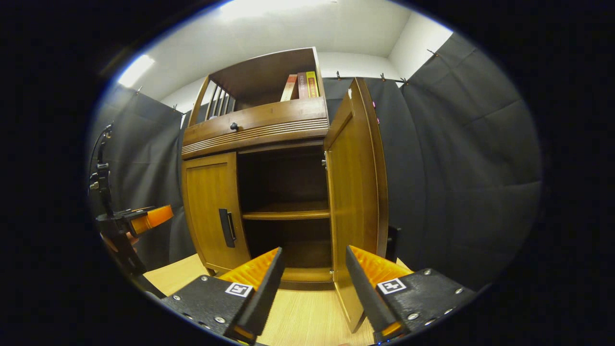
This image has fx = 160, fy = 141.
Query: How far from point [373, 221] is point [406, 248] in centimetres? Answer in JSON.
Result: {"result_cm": 106.7}
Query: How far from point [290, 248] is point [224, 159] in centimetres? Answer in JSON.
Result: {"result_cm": 58.6}
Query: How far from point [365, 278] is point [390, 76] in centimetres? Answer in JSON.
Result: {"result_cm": 155.3}
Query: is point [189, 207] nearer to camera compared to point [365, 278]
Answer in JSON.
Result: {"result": false}
